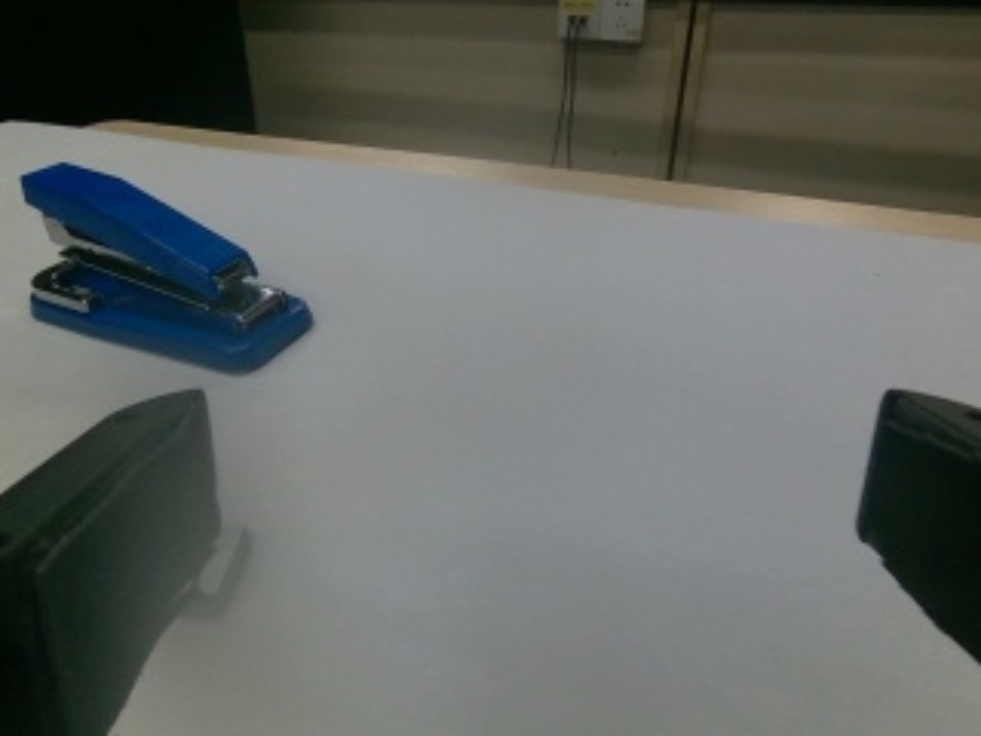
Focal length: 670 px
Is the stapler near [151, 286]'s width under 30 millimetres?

No.

